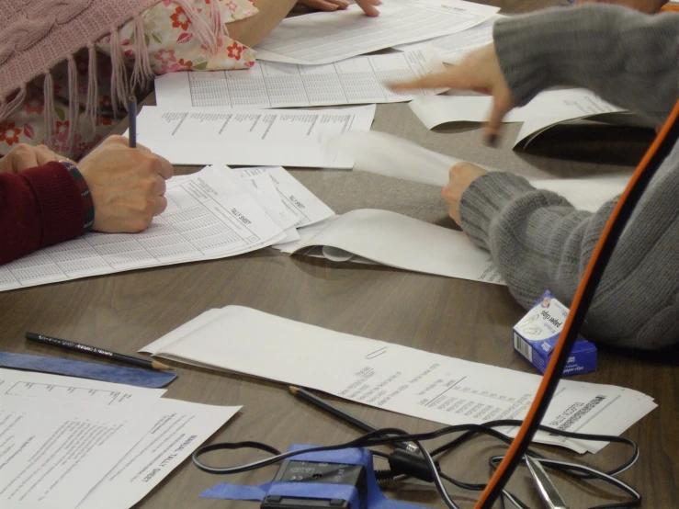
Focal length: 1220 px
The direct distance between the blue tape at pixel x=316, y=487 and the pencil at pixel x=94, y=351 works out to 0.330m.
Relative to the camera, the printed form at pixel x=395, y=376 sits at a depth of 1.155m.
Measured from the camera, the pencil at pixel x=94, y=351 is 1.201m away.
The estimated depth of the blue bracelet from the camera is 1.436m.
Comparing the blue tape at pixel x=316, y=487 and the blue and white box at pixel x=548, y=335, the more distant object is the blue and white box.
